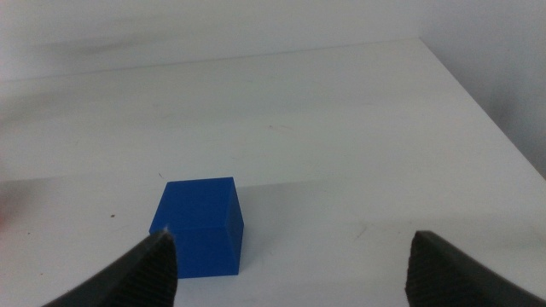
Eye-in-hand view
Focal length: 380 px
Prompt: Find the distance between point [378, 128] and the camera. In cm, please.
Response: Close to 41.2 cm.

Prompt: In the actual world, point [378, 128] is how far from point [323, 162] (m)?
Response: 0.083 m or so.

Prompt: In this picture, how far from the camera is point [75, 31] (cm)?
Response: It's 61.8 cm away.

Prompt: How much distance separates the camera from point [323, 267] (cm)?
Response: Approximately 27.1 cm.

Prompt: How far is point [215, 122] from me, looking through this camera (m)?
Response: The camera is 0.468 m from point [215, 122].

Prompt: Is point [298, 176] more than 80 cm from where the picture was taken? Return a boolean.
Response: False

